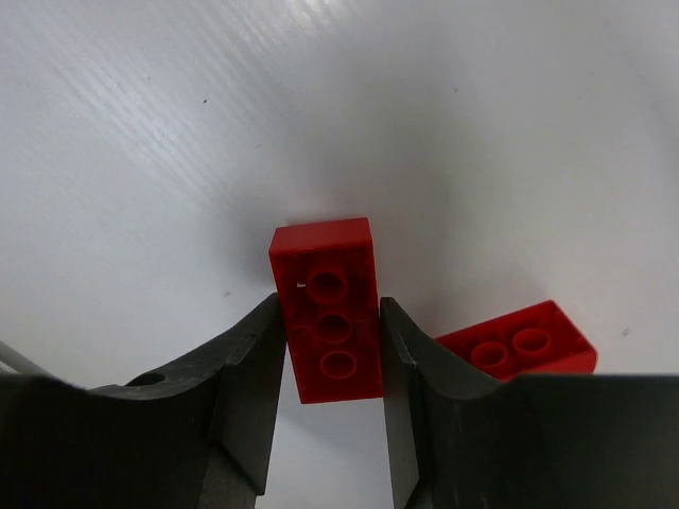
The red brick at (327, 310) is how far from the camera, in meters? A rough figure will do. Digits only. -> 0.13
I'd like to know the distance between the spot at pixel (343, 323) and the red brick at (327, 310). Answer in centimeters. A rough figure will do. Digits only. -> 1
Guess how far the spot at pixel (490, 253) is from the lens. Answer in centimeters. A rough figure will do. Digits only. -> 15
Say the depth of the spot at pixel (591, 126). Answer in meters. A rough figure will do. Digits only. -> 0.13
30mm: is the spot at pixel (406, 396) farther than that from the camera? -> yes
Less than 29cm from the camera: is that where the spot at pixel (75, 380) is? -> yes
